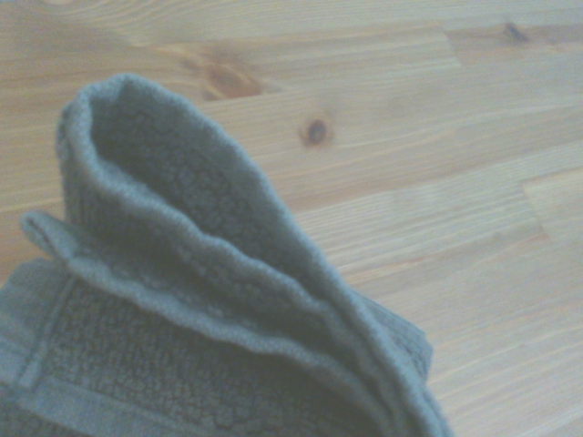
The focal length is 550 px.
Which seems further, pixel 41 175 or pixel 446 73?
pixel 446 73

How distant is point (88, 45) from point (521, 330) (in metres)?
0.297

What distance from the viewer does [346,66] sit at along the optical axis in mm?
369

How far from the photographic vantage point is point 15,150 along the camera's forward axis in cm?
27.9

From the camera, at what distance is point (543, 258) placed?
0.341 m

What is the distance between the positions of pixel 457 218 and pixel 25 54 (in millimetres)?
266

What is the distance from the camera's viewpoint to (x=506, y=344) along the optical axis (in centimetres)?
30.8

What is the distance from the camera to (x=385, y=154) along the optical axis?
345 millimetres

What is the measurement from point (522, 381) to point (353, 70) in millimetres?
217

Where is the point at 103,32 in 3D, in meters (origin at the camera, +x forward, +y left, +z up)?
(0.329, 0.110, 0.114)

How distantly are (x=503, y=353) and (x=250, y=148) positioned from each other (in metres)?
0.182

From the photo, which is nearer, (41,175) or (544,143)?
(41,175)

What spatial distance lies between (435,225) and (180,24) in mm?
201

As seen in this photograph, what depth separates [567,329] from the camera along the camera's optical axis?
323mm

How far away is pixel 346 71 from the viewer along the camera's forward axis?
36.7cm

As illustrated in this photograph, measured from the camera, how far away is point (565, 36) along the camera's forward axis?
0.448 m

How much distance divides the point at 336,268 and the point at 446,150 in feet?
0.395

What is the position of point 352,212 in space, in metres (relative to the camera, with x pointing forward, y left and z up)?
(0.319, -0.037, 0.007)

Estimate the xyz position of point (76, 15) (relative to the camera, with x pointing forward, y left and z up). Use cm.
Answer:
(32.9, 12.6, 12.5)

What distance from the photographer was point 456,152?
1.184 feet
